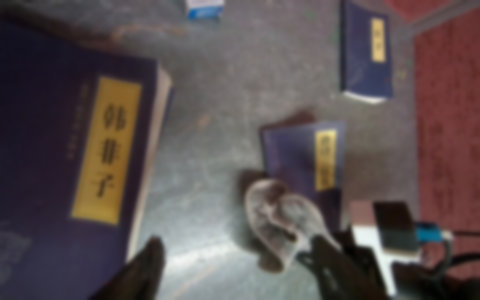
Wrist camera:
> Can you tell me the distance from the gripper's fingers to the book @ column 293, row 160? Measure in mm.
~192 millimeters.
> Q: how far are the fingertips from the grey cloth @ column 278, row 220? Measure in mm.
~119 millimeters.
